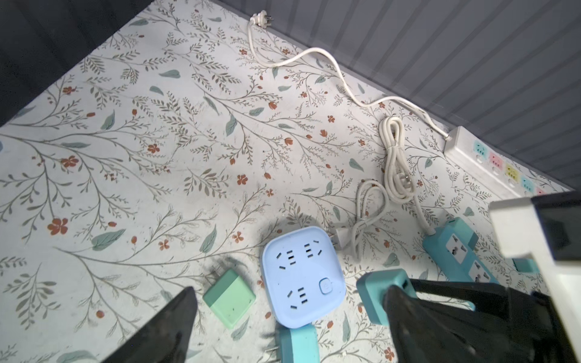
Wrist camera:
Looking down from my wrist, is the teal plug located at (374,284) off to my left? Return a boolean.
False
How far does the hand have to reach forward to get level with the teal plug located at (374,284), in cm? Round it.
~7 cm
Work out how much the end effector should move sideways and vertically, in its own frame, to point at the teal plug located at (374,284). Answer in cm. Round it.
Right 8 cm and down 8 cm
